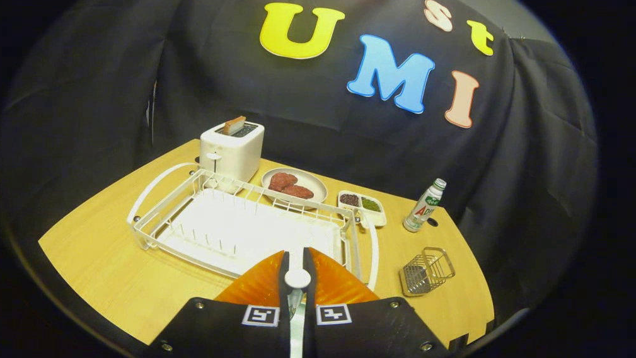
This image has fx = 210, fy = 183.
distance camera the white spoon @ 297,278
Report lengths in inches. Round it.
The depth is 4 inches.
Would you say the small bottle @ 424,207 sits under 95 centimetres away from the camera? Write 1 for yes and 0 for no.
1
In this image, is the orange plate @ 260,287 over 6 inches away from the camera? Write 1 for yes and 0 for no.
0
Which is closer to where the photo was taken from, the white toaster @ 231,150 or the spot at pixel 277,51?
The white toaster @ 231,150, I think.
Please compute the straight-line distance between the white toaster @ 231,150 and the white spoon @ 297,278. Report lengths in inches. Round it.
They're about 16 inches apart.
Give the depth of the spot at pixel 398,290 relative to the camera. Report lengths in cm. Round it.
I'd estimate 35 centimetres.
